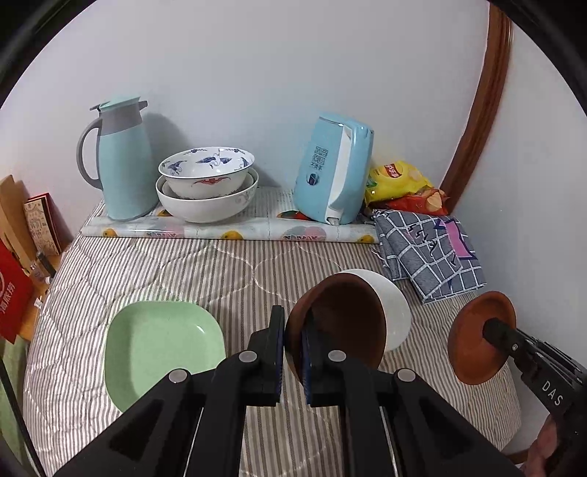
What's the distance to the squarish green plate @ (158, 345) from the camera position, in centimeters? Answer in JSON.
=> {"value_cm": 22.2}
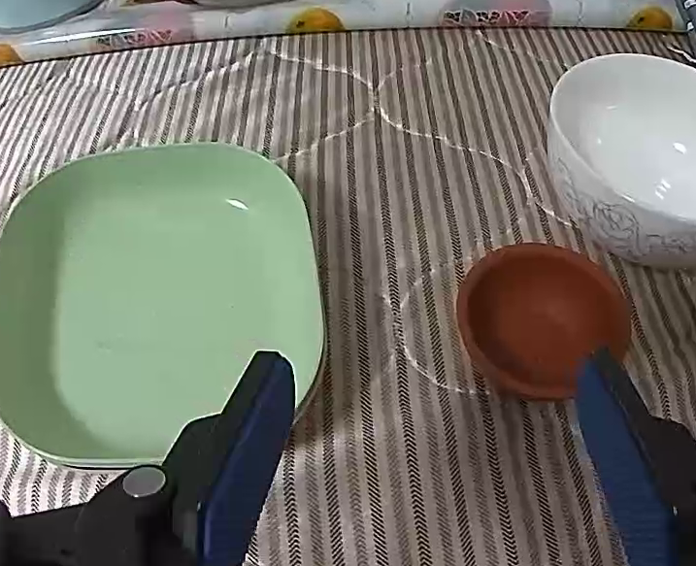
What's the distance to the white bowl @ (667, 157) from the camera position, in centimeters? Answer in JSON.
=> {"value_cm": 28.4}
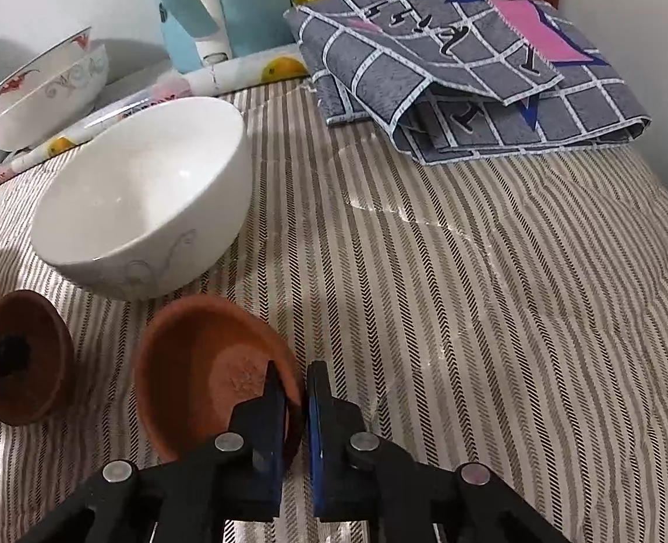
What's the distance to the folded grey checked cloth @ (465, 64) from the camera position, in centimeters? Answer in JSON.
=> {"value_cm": 21.8}
